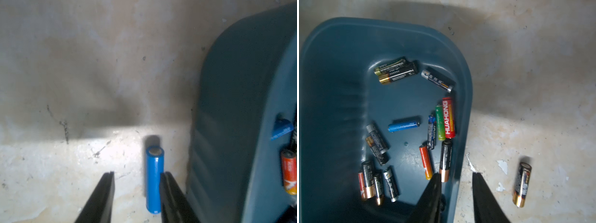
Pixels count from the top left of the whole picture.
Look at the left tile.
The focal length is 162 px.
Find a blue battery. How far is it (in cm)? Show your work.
Pixel: (152, 178)
Opposite edges: (154, 145), (154, 214)
Size in the image = 214 − 145 = 69 px
Real size ≈ 5.0 cm
Depth = focal length × real size ÷ size in the image = 162 × 5.0 ÷ 69 = 11.7 cm
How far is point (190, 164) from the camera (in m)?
0.137
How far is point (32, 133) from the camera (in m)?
0.107
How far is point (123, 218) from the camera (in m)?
0.137
